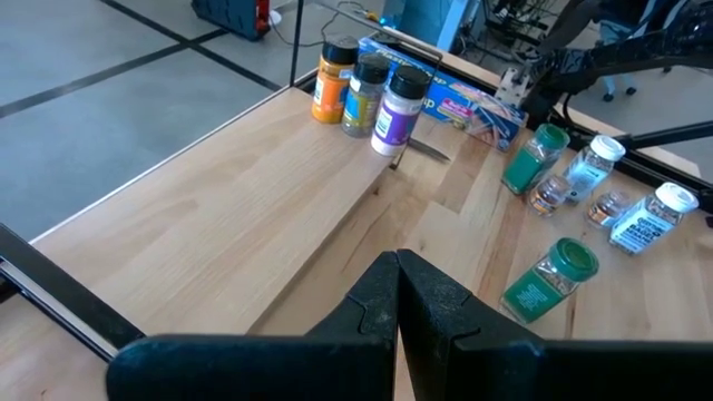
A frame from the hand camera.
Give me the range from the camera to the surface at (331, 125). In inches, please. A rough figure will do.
Somewhere near 20 inches.

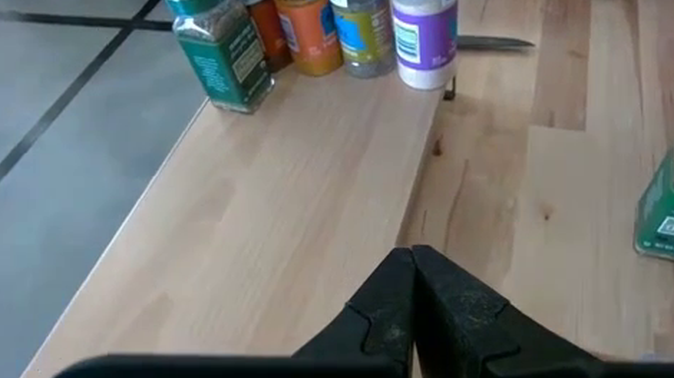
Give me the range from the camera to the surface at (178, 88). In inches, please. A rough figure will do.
Somewhere near 71 inches.

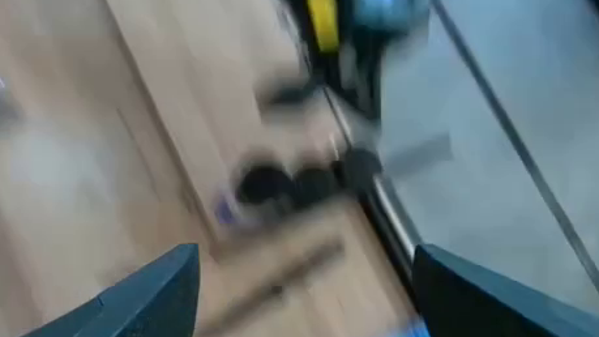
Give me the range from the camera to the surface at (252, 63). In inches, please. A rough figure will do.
Somewhere near 20 inches.

